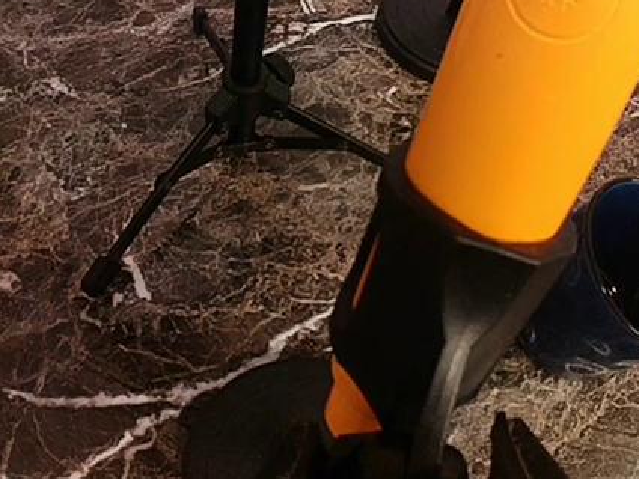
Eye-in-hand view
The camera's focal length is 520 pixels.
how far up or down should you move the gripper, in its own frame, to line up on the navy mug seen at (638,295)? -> down: 3.6 in
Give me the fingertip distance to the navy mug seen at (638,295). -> about 9.1 in
